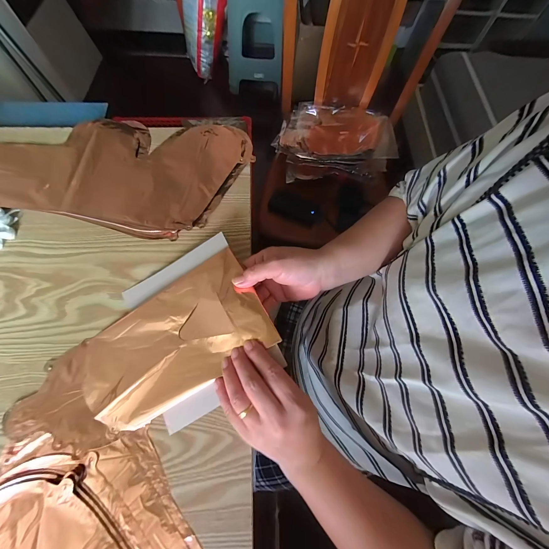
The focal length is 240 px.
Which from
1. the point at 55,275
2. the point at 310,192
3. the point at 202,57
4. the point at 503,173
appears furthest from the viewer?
the point at 202,57

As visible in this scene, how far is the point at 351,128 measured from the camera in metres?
0.773

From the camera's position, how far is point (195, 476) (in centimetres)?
27.2

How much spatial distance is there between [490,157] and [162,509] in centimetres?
47.2

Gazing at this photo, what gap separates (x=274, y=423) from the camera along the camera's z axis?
220 millimetres

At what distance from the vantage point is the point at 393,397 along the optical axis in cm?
24.8

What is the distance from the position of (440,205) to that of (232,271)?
0.793 feet

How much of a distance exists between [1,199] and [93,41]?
7.254 ft

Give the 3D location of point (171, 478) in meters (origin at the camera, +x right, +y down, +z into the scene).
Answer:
(-0.115, 0.227, 0.272)

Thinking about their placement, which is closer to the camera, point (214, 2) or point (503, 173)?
point (503, 173)

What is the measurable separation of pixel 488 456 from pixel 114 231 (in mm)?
481

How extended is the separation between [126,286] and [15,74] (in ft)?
3.565

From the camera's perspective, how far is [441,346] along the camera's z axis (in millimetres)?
208

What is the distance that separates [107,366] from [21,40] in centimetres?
123.6

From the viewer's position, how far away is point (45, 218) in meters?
0.378

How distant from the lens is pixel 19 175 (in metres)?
0.395

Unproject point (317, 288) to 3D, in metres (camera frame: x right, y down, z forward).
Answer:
(0.053, 0.017, 0.304)

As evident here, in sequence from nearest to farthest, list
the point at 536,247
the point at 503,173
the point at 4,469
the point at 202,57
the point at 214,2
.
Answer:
1. the point at 536,247
2. the point at 503,173
3. the point at 4,469
4. the point at 214,2
5. the point at 202,57

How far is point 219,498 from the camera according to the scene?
267 mm

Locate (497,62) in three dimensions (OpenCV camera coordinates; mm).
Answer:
(1190, -1134, 1303)

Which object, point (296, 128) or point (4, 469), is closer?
point (4, 469)

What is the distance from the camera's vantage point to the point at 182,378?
0.284 m

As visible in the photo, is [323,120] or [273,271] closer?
[273,271]
